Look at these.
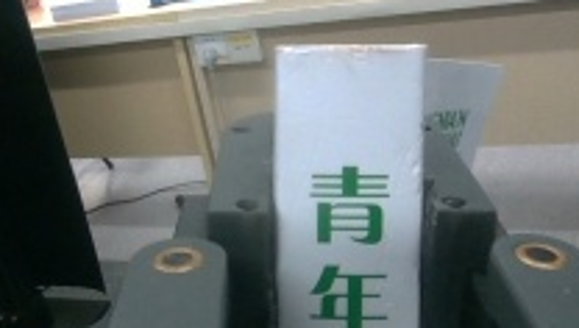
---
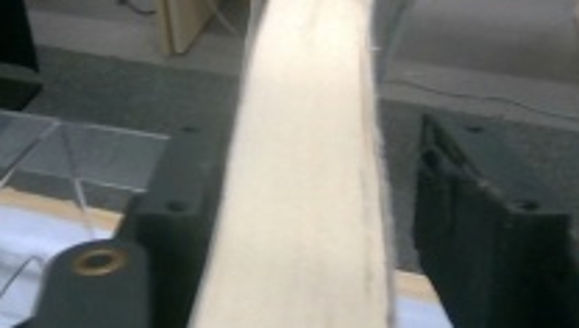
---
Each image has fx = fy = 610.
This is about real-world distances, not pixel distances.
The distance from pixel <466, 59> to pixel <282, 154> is 176.1 cm.
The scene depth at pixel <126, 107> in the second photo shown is 154.8 cm.
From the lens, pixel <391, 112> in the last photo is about 155.9 cm away.
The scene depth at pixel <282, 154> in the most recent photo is 8.5 cm.
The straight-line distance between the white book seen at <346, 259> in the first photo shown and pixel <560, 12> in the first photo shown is 133.6 cm.
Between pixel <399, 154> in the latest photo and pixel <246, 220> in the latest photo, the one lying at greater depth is pixel <399, 154> in the latest photo.
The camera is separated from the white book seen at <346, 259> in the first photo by 8.7 cm.
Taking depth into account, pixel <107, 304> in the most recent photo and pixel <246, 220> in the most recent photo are 2.2 cm apart.
